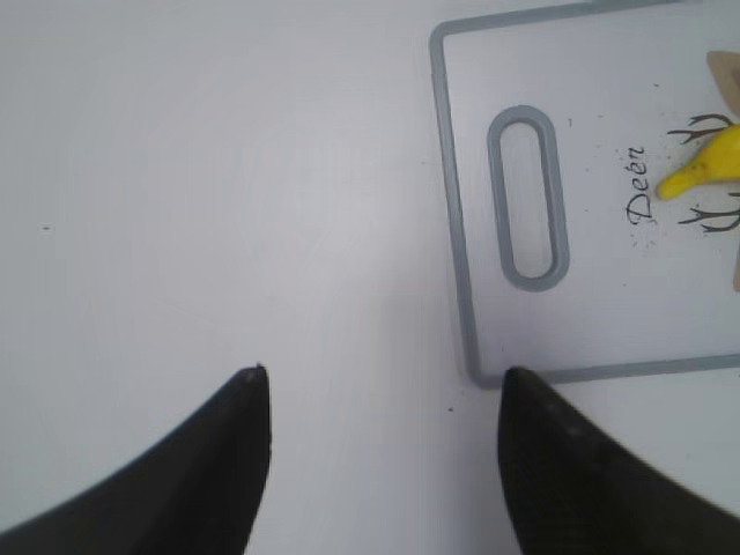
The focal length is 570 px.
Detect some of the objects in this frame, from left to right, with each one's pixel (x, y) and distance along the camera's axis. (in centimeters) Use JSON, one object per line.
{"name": "white cutting board", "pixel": [641, 286], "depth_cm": 33.9}
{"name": "yellow banana", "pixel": [719, 160], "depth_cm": 31.4}

